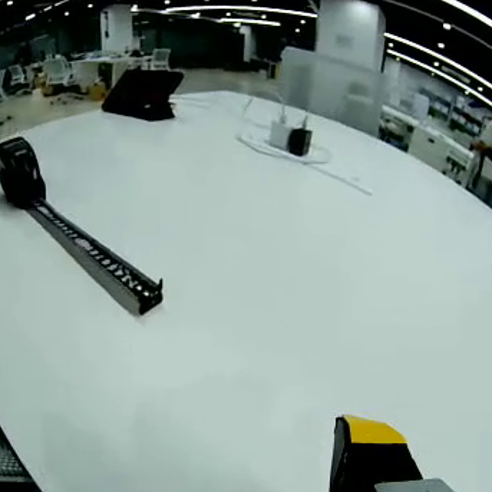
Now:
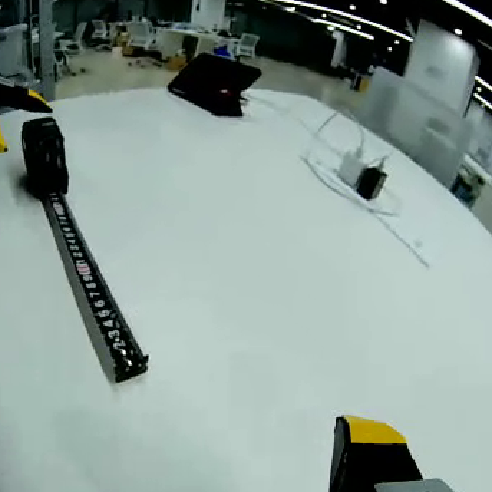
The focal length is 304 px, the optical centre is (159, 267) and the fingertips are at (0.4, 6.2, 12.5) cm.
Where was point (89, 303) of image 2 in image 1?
[98, 265]
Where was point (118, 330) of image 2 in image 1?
[129, 279]
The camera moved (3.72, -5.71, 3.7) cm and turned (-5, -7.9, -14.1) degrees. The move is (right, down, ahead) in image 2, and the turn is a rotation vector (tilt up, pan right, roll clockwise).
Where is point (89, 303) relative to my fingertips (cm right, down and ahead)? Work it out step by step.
In image 1: (98, 265)
Lens distortion: small
With the camera's turn undone = (98, 265) rotated by (5, 7.9, 14.1) degrees = (146, 229)
Disparity in y = 229 - 303 = -74 px
Pixels from centre = 229 - 267 = -38 px
Depth = (focal length * move down - pixels from centre * move ahead) / disparity = (304 * (-5.71) - (-38) * 3.7) / (-74) = (-1735.84 - (-140.6)) / (-74) = -1595.24 / (-74) = 21.6 cm
Right of the camera = (x - centre x) * depth / focal length = (89 - 159) * 21.6 / 304 = -5.0 cm
Down from the camera = (y - centre y) * depth / focal length = (303 - 267) * 21.6 / 304 = 2.6 cm
From the fingertips = (right, down, depth) - fingertips = (-5.0, 2.6, 21.6) - (0.4, 6.2, 12.5) = (-5.4, -3.6, 9.1) cm
Would closing now pinch that exact spot? no
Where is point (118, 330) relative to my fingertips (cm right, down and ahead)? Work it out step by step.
In image 1: (129, 279)
Lens distortion: small
With the camera's turn undone = (129, 279) rotated by (5, 7.9, 14.1) degrees = (172, 250)
Disparity in y = 250 - 330 = -80 px
Pixels from centre = 250 - 267 = -17 px
Depth = (focal length * move down - pixels from centre * move ahead) / disparity = (304 * (-5.71) - (-17) * 3.7) / (-80) = (-1735.84 - (-62.9)) / (-80) = -1672.94 / (-80) = 20.9 cm
Right of the camera ~ -2.9 cm
Down from the camera ~ 4.5 cm
From the fingertips = (right, down, depth) - fingertips = (-2.9, 4.5, 20.9) - (0.4, 6.2, 12.5) = (-3.3, -1.7, 8.4) cm
Would closing now pinch that exact spot? no
